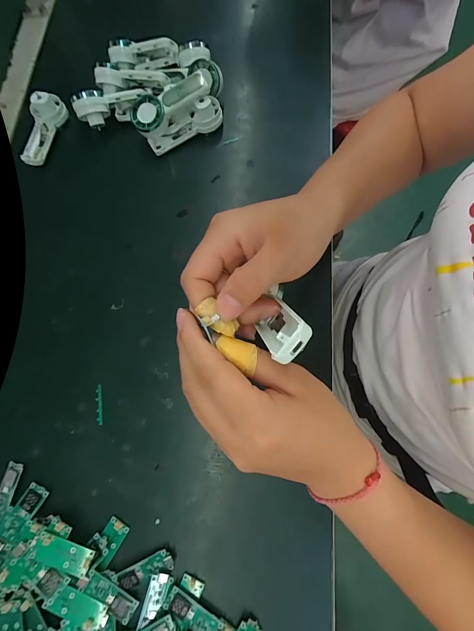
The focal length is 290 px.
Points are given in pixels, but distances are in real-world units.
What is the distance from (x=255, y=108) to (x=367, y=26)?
0.391m

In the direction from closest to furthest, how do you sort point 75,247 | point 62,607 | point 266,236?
point 266,236, point 62,607, point 75,247

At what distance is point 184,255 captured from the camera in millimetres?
318

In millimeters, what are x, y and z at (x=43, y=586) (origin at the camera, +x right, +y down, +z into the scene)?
(-151, 212, 229)

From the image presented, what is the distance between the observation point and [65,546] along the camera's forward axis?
9.47 inches

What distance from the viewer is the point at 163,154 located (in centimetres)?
34.5

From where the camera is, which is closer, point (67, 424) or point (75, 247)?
point (67, 424)

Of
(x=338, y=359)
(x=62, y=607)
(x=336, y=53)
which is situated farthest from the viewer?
(x=336, y=53)

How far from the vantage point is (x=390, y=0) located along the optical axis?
19.39 inches

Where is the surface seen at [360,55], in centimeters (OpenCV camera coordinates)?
(23.9, -50.3, 56.6)

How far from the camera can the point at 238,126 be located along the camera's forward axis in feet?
1.167

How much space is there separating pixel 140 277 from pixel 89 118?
0.204 meters

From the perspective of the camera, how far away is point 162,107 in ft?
1.069

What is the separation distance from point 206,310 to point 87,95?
1.085 ft

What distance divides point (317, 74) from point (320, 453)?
0.453 m

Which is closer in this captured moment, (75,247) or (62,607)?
(62,607)

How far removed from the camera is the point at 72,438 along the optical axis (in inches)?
10.92

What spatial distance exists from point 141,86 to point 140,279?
0.244m

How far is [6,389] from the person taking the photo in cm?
29.6

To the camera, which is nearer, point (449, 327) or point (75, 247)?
point (449, 327)

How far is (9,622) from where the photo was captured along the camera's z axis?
0.760ft

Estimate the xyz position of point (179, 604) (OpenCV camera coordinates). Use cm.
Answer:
(-4.6, 23.1, 23.4)

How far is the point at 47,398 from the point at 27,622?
175mm
